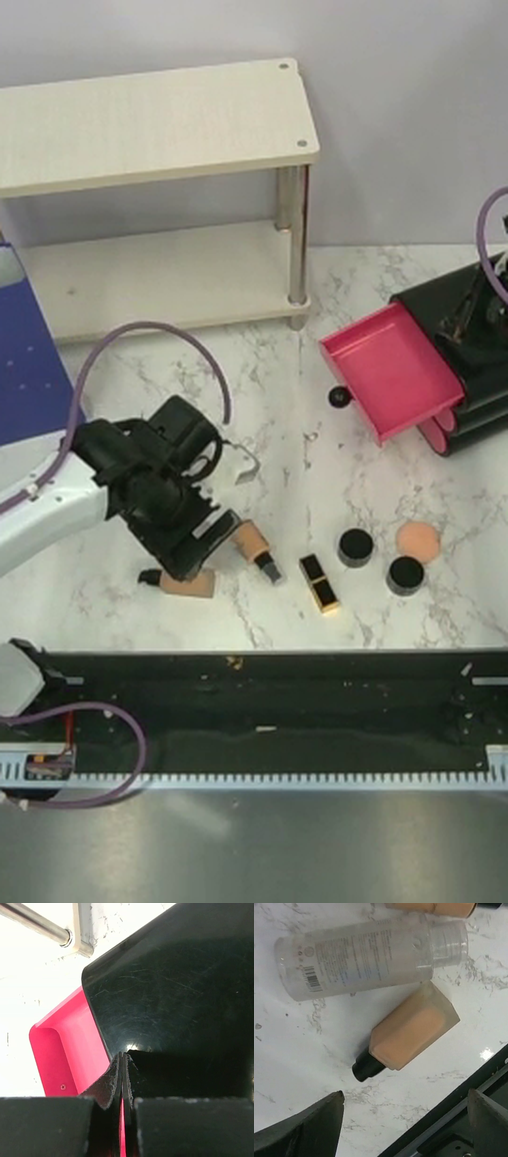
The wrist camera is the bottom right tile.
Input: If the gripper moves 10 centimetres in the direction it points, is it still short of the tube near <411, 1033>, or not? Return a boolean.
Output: False
